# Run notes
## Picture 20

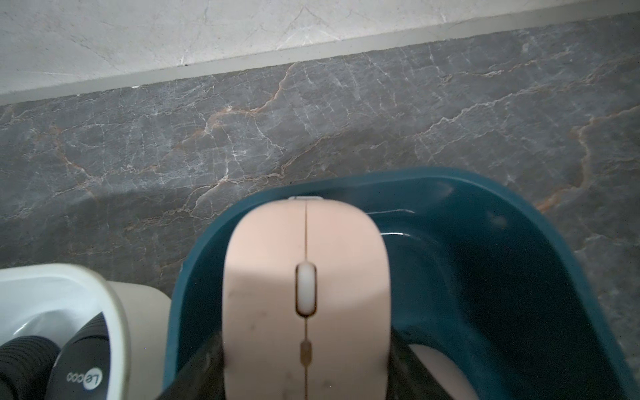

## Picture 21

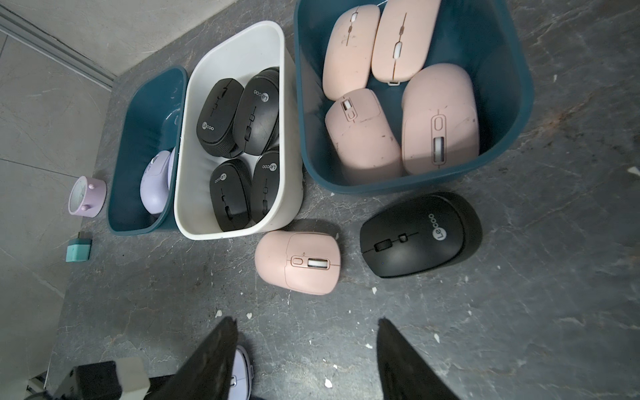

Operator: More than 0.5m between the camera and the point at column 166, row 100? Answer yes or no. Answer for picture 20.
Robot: no
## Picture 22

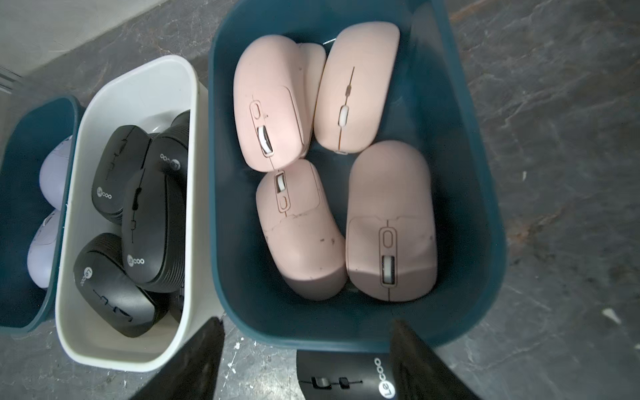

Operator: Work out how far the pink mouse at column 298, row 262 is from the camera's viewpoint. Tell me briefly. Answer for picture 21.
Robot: Close to 0.225m.
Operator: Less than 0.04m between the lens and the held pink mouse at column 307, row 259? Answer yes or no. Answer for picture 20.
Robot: no
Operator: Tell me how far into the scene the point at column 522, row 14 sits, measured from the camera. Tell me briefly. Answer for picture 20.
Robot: Depth: 0.215m.
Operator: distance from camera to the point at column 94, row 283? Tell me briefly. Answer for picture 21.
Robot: 0.459m, roughly.
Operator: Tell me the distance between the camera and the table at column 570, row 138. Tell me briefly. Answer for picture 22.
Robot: It's 0.149m away.
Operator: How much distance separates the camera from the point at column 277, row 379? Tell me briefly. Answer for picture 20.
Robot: Depth: 0.069m.
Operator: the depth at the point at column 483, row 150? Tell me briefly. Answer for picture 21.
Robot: The depth is 0.184m.
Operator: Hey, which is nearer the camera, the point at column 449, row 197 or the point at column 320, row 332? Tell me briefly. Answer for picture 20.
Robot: The point at column 320, row 332, it seems.
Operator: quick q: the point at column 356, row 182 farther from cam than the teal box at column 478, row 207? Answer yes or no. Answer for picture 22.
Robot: yes
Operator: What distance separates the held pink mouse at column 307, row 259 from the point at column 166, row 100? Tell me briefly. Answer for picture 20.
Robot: About 0.229m.
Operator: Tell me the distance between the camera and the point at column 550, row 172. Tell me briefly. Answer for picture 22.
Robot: 0.150m.
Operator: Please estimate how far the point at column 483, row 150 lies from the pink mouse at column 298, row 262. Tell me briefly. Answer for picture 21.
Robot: approx 0.186m
